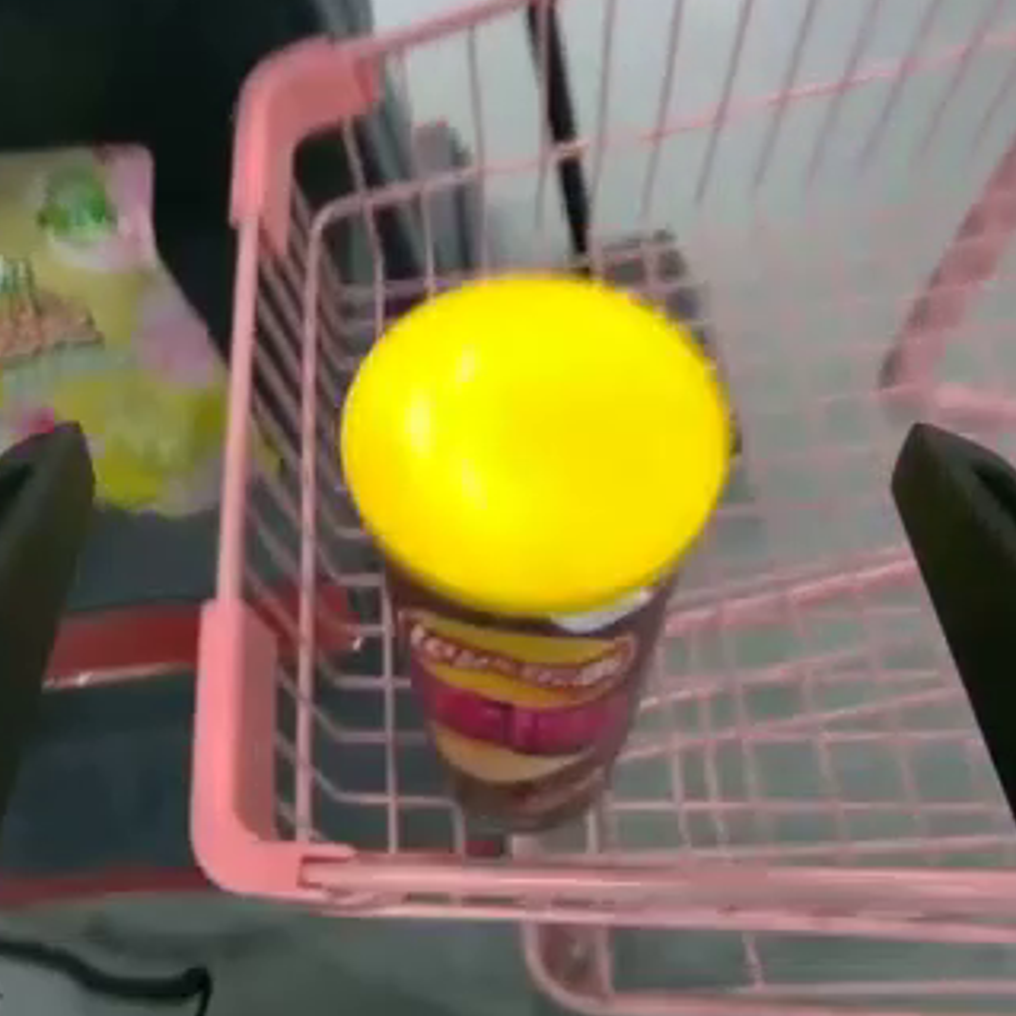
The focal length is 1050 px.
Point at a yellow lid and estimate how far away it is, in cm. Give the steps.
Position in the image: (533, 418)
Edge pixels: (342, 444), (727, 444)
Apparent span = 727 - 342 = 385 px
Physical span: about 6.5 cm
Distance = focal length * physical span / apparent span = 1050 * 6.5 / 385 = 17.7 cm
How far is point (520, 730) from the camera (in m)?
0.24
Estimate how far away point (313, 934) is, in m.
1.02
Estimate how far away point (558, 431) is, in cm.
17.2
